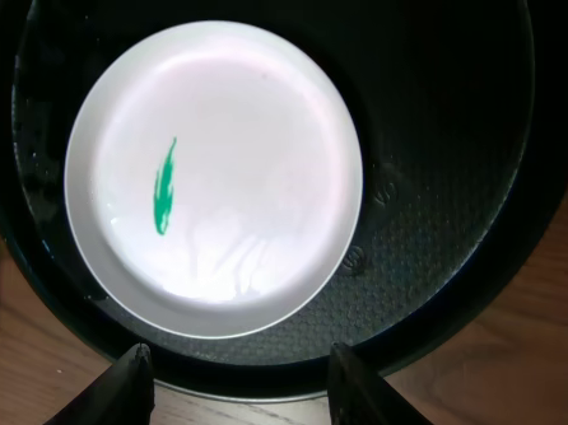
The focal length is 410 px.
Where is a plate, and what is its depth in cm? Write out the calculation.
Pixel: (212, 178)
Opposite edges: (105, 71), (322, 288)
Apparent span = sqrt((322 - 105)**2 + (288 - 71)**2) = 307 px
Real span ~ 18.5 cm
Distance = focal length * real span / apparent span = 410 * 18.5 / 307 = 24.7 cm
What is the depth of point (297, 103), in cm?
23.9
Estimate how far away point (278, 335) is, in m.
0.26
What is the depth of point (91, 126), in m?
0.27
